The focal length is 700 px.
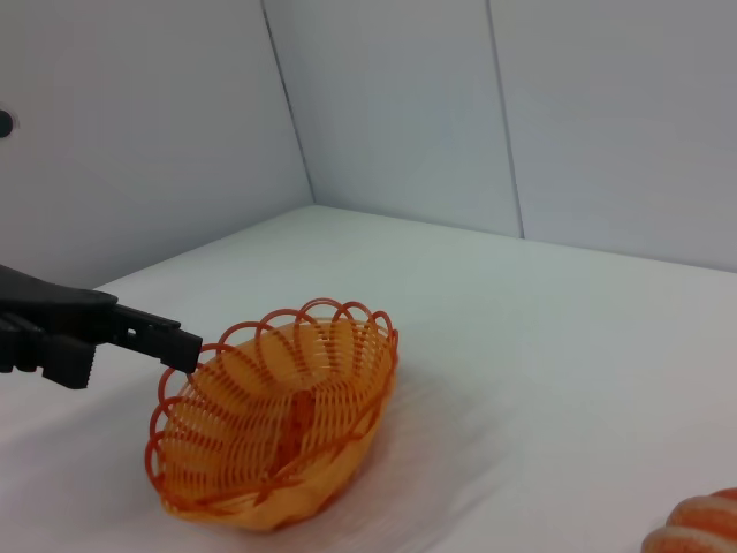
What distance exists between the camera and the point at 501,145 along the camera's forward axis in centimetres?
66.4

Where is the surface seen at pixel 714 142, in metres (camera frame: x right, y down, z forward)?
(0.235, -0.094, 0.490)

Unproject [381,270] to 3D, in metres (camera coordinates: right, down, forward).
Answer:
(0.006, -0.008, 0.712)

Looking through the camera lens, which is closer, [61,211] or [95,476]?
[95,476]

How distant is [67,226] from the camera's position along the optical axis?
0.875 meters

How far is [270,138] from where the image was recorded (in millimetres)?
998

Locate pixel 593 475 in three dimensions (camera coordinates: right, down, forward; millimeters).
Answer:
(113, 103, 367)

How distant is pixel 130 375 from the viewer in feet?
2.045

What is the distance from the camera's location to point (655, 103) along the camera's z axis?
515 millimetres

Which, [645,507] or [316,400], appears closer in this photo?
[645,507]

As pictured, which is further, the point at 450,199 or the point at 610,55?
the point at 450,199

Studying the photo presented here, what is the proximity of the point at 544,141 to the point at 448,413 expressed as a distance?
28.5cm

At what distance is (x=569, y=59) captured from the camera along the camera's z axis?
0.561m

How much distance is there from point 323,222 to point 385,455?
1.776 ft

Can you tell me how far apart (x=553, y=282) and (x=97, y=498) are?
0.380 metres

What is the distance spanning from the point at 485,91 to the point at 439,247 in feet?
0.545

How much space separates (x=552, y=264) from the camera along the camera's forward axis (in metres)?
0.619

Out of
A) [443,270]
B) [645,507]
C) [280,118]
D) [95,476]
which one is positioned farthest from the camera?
[280,118]

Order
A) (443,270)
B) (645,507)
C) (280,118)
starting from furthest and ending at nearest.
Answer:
1. (280,118)
2. (443,270)
3. (645,507)

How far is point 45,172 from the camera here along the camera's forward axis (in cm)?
85.0

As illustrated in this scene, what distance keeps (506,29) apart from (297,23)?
36.5 cm

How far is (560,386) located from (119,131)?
67.3 cm

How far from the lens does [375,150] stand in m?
0.848
